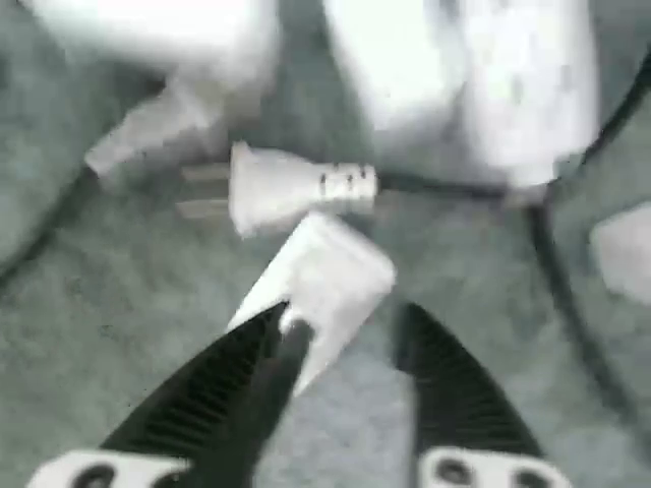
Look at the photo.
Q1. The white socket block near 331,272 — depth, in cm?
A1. 12.4

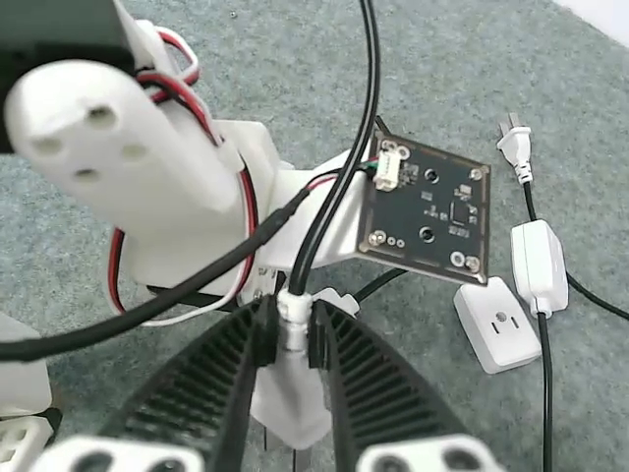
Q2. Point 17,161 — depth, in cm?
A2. 29.3

